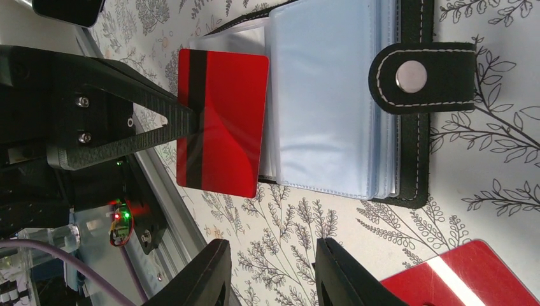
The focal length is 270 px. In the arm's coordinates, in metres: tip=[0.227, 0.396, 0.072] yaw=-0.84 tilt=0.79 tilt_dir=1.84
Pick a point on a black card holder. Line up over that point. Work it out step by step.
Black card holder: pixel (447, 60)
Where the gripper would land: (359, 210)
Gap right in the picture ≈ 0.041 m
Gap up in the picture ≈ 0.064 m
Picture right, in the arm's axes = (cos(yaw), sin(yaw)) = (cos(-0.84), sin(-0.84)) = (0.667, -0.745)
Picture up, in the arm's axes = (-sin(yaw), cos(yaw)) = (0.745, 0.667)
Move = gap right * picture right + gap up * picture up = 0.041 * (0.667, -0.745) + 0.064 * (0.745, 0.667) = (0.075, 0.012) m
Goal = tip + move = (0.227, 0.396) + (0.075, 0.012) = (0.302, 0.408) m
Distance to move = sqrt(0.075^2 + 0.012^2) = 0.076 m
Lined up already (within 0.02 m)? 0.076 >= 0.02, so no
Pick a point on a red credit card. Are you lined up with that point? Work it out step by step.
Red credit card: pixel (221, 76)
Where the gripper would land: (359, 210)
Gap right in the picture ≈ -0.070 m
Gap up in the picture ≈ 0.071 m
Picture right, in the arm's axes = (cos(yaw), sin(yaw)) = (cos(-0.84), sin(-0.84)) = (0.667, -0.745)
Picture up, in the arm's axes = (-sin(yaw), cos(yaw)) = (0.745, 0.667)
Move = gap right * picture right + gap up * picture up = -0.070 * (0.667, -0.745) + 0.071 * (0.745, 0.667) = (0.006, 0.100) m
Goal = tip + move = (0.227, 0.396) + (0.006, 0.100) = (0.233, 0.496) m
Distance to move = sqrt(0.006^2 + 0.100^2) = 0.100 m
Lined up (within 0.02 m)? 0.100 >= 0.02, so no
